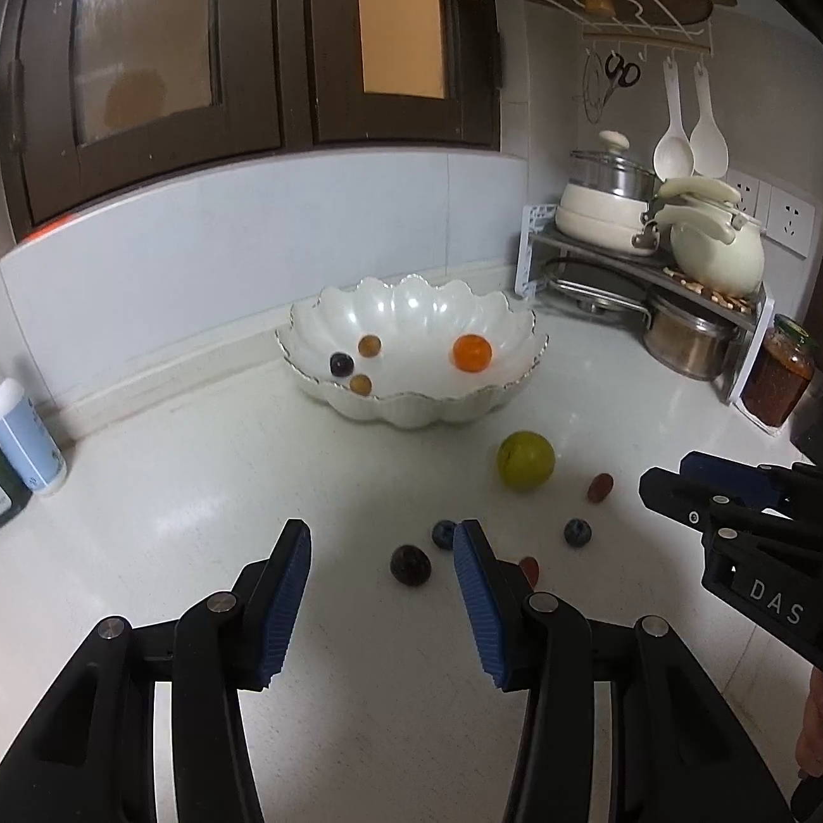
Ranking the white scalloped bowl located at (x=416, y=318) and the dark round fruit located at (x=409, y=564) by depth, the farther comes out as the white scalloped bowl.
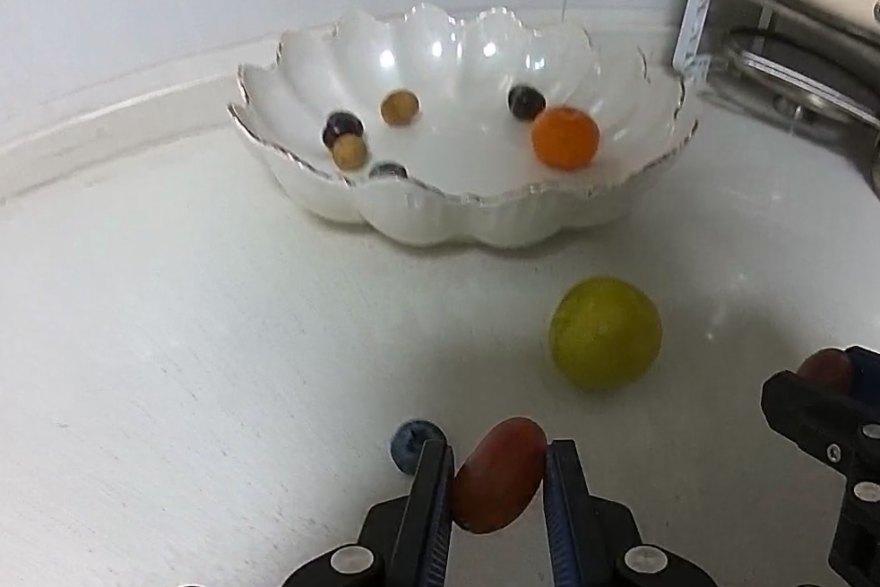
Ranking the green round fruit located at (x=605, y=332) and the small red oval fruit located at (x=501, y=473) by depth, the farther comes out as the green round fruit.
